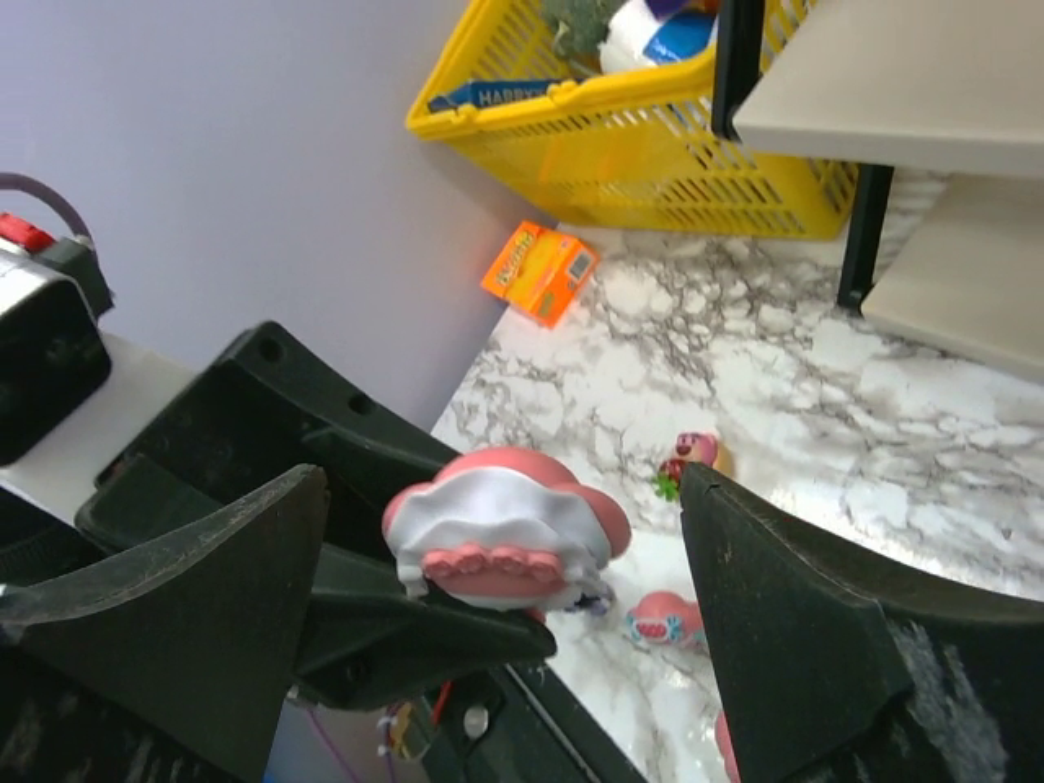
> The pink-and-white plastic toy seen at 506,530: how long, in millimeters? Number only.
58
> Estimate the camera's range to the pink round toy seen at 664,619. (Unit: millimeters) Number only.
451
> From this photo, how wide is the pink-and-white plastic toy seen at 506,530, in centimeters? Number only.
4.0
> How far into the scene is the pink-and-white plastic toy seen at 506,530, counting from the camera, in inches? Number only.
5.4
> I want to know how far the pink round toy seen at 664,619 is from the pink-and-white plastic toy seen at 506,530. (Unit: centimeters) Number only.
35.5
